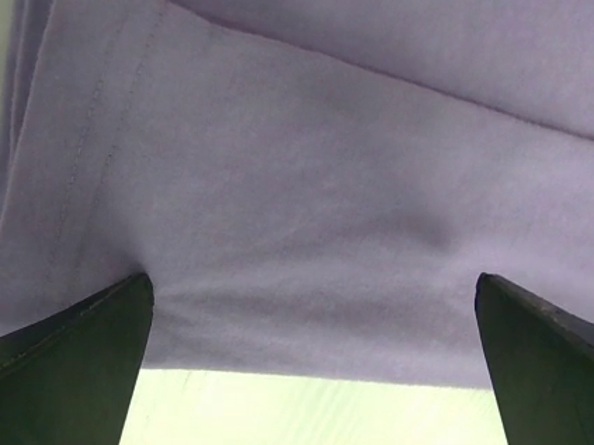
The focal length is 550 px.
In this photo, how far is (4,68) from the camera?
12.0 cm

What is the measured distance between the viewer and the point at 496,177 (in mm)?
161

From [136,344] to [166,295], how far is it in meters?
0.016

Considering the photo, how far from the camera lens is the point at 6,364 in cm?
8.6

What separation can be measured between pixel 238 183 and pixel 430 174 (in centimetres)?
5.5

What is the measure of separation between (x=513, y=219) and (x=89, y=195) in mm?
122

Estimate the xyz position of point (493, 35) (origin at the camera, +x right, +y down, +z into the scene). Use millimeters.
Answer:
(53, -51, 147)

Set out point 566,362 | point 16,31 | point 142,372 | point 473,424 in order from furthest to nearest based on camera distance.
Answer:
point 473,424
point 142,372
point 16,31
point 566,362

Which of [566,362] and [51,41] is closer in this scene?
[566,362]

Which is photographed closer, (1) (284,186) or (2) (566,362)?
(2) (566,362)

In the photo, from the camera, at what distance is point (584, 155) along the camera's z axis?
0.165 m

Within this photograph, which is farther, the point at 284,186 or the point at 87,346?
the point at 284,186

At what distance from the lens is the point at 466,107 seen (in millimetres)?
152

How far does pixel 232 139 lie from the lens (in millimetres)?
139

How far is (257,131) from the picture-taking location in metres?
0.140

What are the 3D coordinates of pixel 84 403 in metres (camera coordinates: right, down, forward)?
(-0.042, 0.036, 0.109)

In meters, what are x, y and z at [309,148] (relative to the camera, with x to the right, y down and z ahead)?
(0.003, -0.020, 0.146)

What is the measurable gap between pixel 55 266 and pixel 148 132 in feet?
0.134

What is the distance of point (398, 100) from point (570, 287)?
0.096 metres

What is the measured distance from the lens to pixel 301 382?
0.589ft

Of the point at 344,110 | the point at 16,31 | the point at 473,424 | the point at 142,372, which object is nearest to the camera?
the point at 16,31

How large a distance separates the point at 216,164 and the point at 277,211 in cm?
2.1

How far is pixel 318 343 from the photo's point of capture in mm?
168
